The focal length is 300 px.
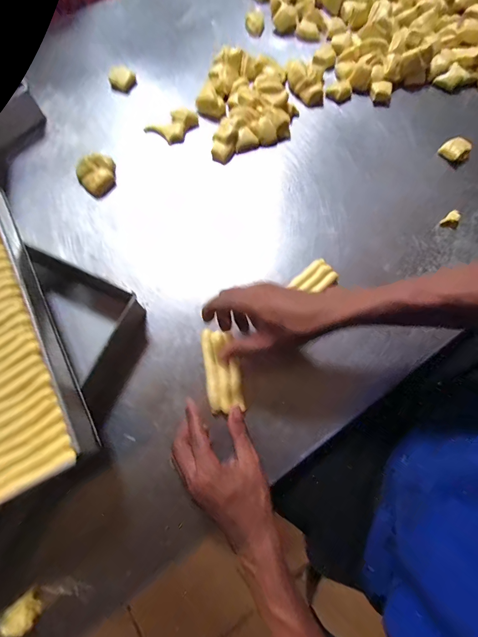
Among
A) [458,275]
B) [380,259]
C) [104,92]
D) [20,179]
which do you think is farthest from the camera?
[104,92]

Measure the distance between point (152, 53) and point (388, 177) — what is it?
554 millimetres

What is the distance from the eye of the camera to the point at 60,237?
0.49 metres

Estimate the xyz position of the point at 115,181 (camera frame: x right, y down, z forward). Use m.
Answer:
(-0.214, -0.238, 0.525)

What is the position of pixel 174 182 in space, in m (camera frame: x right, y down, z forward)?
(-0.112, -0.238, 0.528)

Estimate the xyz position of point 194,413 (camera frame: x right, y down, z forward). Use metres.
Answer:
(-0.053, 0.113, 0.359)

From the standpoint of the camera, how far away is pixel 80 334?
44.7cm

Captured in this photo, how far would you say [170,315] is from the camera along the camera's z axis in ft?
1.47

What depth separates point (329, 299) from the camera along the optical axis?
1.077 ft

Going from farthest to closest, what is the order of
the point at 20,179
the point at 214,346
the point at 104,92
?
the point at 104,92 > the point at 20,179 > the point at 214,346

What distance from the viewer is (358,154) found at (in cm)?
54.0

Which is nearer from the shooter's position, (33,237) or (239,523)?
(239,523)

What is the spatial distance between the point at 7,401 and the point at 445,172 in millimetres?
739

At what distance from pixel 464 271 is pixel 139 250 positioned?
43.3 centimetres

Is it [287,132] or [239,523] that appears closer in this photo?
[239,523]

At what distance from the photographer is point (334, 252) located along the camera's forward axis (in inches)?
19.13

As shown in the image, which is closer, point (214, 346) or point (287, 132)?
point (214, 346)

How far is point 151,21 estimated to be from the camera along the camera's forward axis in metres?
0.68

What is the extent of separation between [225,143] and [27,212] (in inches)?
14.01

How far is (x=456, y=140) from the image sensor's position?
1.693 feet

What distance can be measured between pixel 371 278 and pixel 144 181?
16.34 inches

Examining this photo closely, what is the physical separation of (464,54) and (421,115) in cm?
15.5

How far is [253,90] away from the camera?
1.852ft
